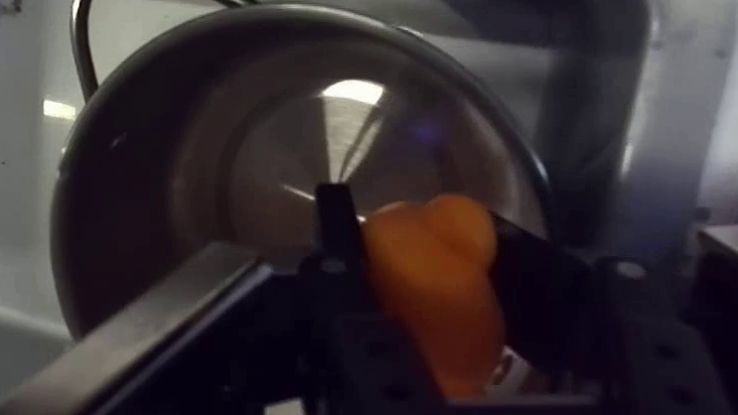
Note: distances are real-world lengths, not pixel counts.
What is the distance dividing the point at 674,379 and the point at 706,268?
41 millimetres

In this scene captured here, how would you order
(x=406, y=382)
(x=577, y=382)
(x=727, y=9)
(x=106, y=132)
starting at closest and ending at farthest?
1. (x=406, y=382)
2. (x=577, y=382)
3. (x=727, y=9)
4. (x=106, y=132)

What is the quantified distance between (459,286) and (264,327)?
1.57 inches

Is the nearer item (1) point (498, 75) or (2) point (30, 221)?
(1) point (498, 75)

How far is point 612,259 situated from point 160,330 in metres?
0.079

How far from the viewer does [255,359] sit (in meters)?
0.120

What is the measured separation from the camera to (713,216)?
15.9cm

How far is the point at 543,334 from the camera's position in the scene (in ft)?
0.469

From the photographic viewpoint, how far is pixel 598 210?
16.2 cm

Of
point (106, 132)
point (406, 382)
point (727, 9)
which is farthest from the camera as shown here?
point (106, 132)

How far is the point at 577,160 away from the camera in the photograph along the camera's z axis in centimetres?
17.5

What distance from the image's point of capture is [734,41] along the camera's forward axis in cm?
14.7

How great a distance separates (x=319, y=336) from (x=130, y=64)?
109mm

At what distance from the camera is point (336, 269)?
129 mm

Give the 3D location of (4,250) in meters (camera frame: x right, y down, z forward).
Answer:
(-0.141, 0.017, 0.273)

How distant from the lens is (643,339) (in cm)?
10.6

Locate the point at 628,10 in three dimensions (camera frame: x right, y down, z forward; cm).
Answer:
(5.1, -3.9, 15.2)

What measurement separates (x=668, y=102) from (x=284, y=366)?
0.093 metres

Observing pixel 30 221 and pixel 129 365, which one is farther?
pixel 30 221

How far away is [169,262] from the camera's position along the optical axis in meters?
0.229

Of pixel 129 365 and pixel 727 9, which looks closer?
pixel 129 365

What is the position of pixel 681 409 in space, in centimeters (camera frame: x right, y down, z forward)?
(3.5, 2.3, 9.2)
